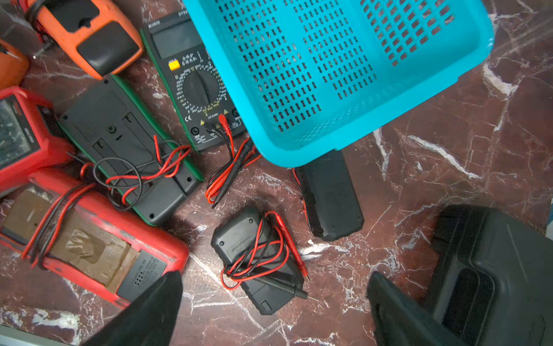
The surface at (x=265, y=135) to the surface at (x=264, y=320), how far, in m?
Answer:
0.234 m
How far is the surface at (x=252, y=215) from the surface at (x=173, y=77), in m?
Answer:
0.189 m
Give me the range from the camera to the surface at (x=293, y=56). Measure in m.
Answer:
0.284 m
Guess how far the surface at (x=173, y=77) is from the lens. Measure in m.
Answer:
0.246 m
The surface at (x=264, y=320) — depth, in m?
Answer:
0.260 m
Give me the depth of the surface at (x=454, y=315). Measure in m.
Answer:
0.248 m
